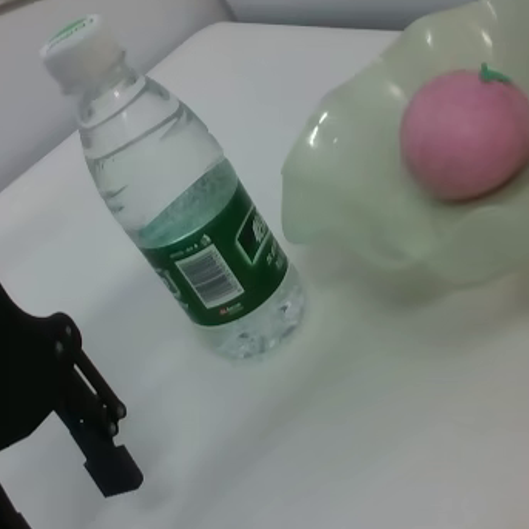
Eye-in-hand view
**Please estimate the real-world length of the bottle, taking its longest visible dimension. Round it.**
Approximately 18 centimeters.

**Measure the width of the bottle from the image. Round it.**
The bottle: about 6 centimeters.

